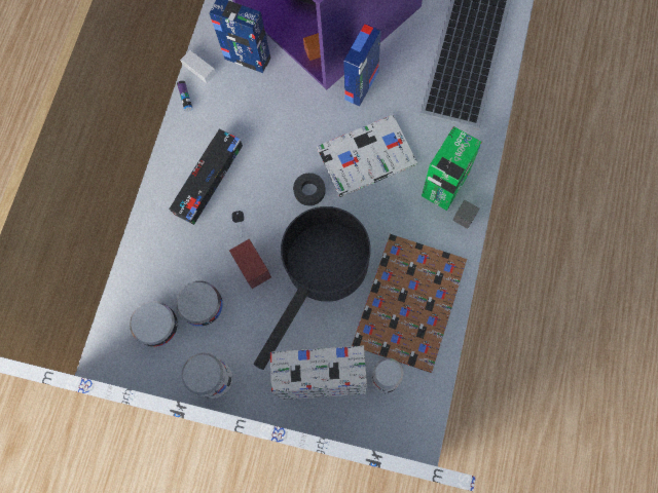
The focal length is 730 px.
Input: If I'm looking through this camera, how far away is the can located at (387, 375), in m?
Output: 1.26 meters
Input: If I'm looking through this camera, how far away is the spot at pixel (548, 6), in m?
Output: 2.39 meters
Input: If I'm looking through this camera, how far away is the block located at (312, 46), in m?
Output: 1.53 meters
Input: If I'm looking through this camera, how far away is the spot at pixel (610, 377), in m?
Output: 2.06 meters
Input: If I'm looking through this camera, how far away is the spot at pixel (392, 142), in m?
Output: 1.51 meters
